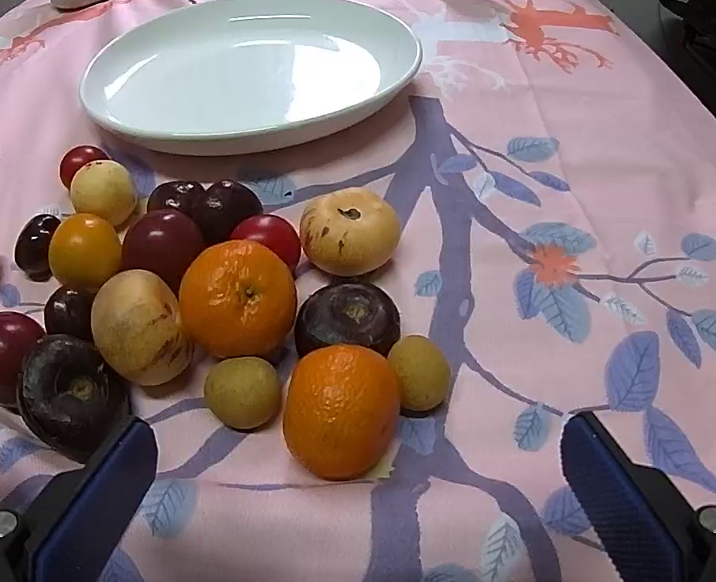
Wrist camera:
Query: Give me the range from the camera to the white oval plate at [178, 111].
Result: The white oval plate at [178, 111] sits about 31.1 centimetres away.
Query: Is the point at [513, 424] farther from the camera than the point at [570, 536], or is it the other way around?
Result: The point at [513, 424] sits farther back.
Query: Which one is closer up, the point at [265, 103] or the point at [115, 251]?
Result: That's the point at [115, 251].
Query: Estimate the true distance between the point at [115, 251] and the point at [403, 70].
Result: About 22.5 centimetres.
